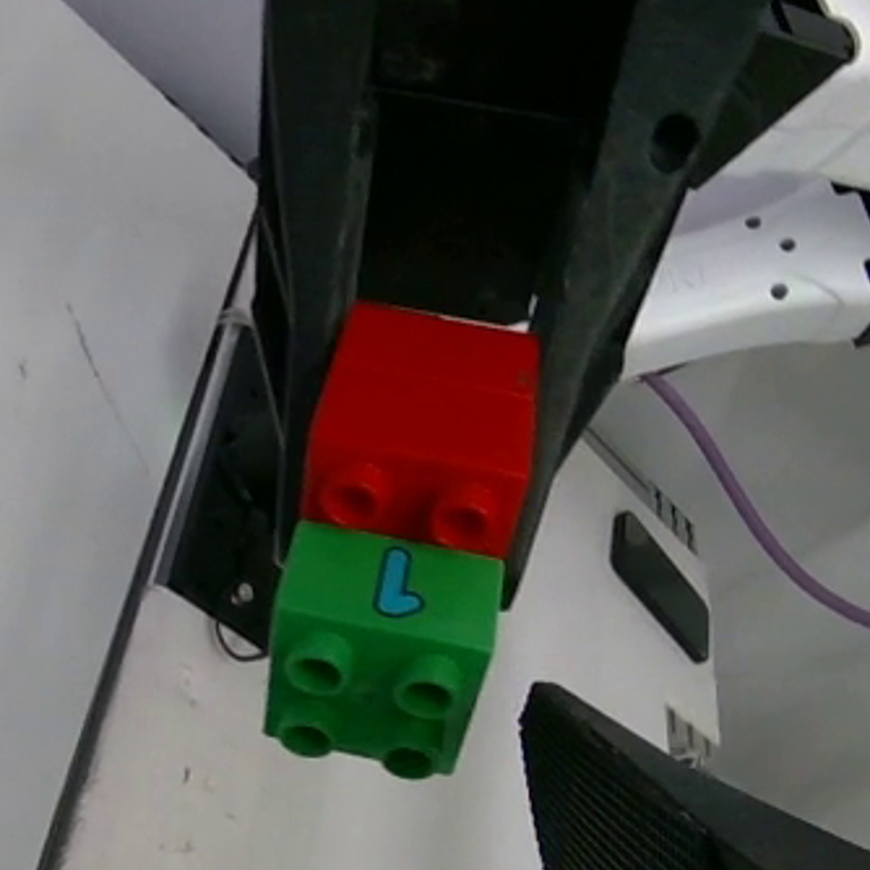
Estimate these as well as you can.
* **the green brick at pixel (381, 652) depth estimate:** 142 mm
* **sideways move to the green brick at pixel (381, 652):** right by 19 mm
